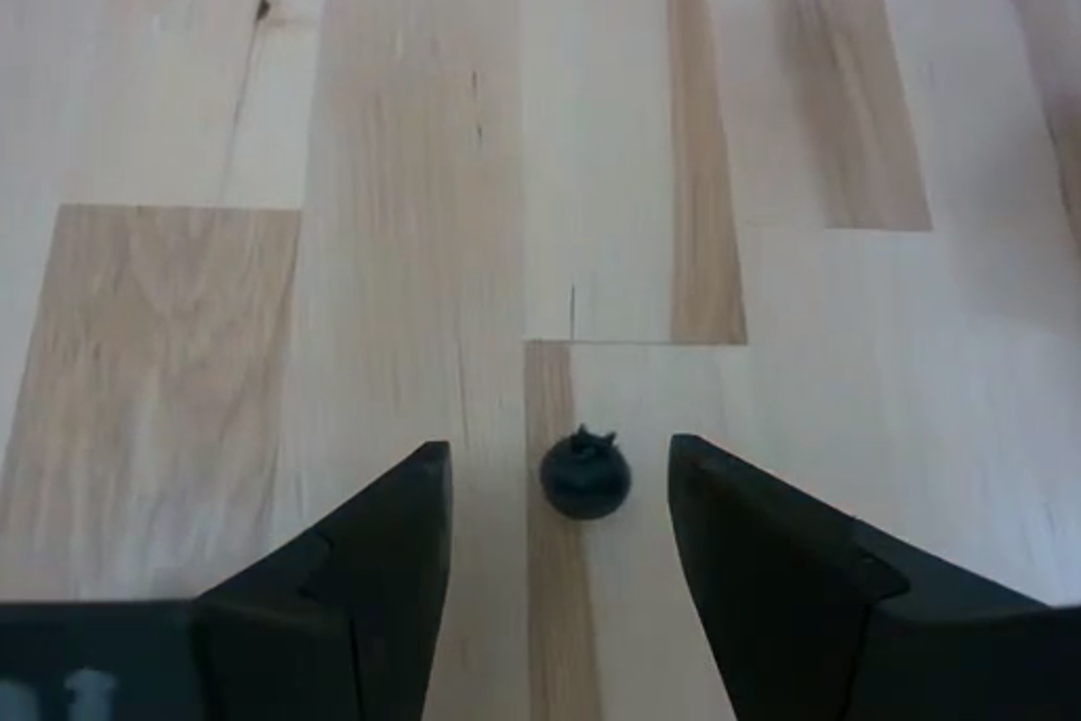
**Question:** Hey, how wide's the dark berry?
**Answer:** 0.015 meters

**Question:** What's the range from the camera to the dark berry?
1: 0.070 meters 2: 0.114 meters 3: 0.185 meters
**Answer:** 2

